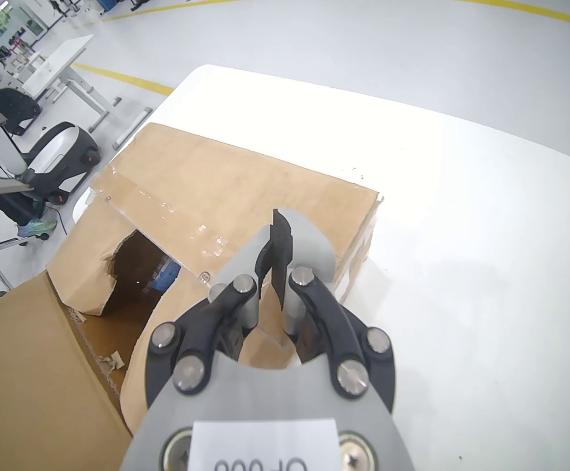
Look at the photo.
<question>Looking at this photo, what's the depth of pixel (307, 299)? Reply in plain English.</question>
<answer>Roughly 8.1 centimetres from the viewpoint.</answer>
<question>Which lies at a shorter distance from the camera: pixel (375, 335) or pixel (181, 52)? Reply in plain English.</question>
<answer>That would be pixel (375, 335).</answer>
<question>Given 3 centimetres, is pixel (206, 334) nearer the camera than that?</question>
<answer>no</answer>
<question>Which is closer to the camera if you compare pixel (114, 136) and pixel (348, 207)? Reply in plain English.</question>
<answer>The nearer one is pixel (348, 207).</answer>
